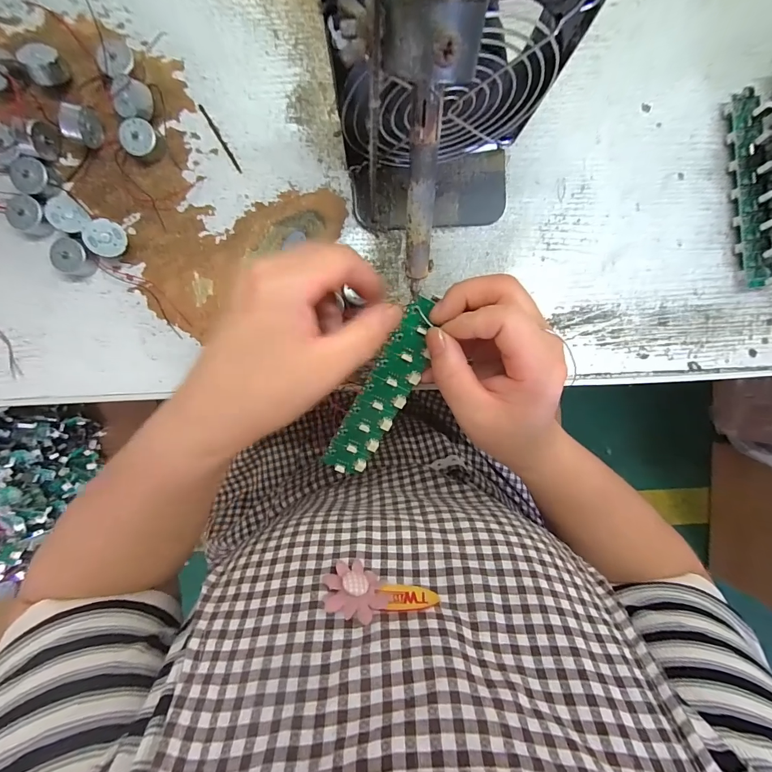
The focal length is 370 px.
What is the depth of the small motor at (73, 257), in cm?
26.0
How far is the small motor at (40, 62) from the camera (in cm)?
24.8
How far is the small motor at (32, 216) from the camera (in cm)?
25.5
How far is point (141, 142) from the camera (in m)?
0.25
